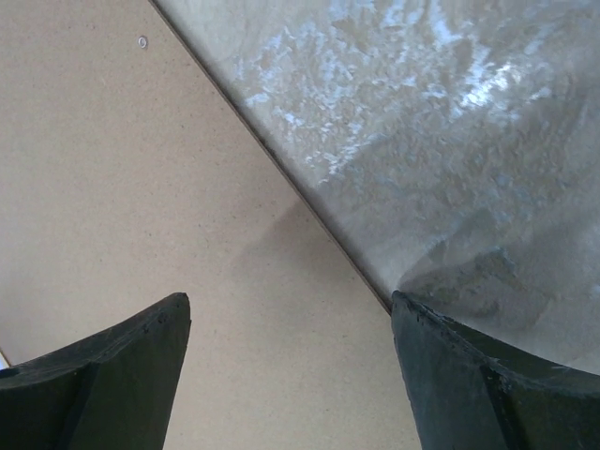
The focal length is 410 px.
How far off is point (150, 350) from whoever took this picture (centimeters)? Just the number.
10.4

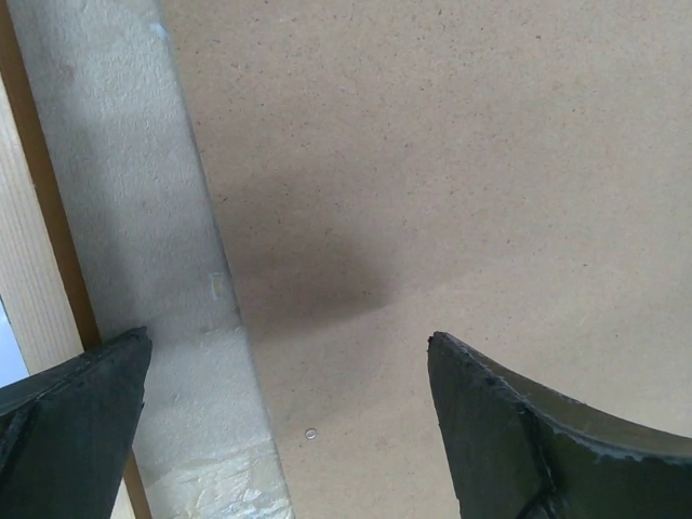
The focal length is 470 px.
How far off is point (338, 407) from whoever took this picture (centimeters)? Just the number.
18.5

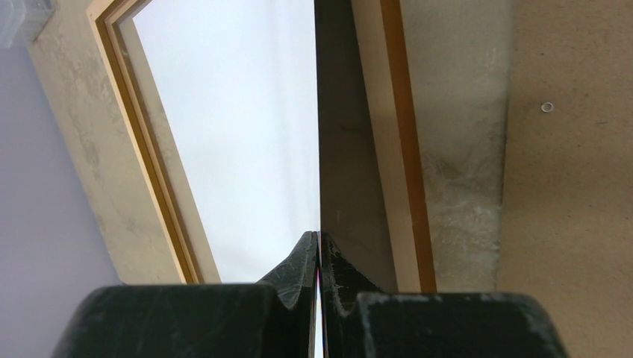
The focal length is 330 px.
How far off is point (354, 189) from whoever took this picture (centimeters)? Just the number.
21.1

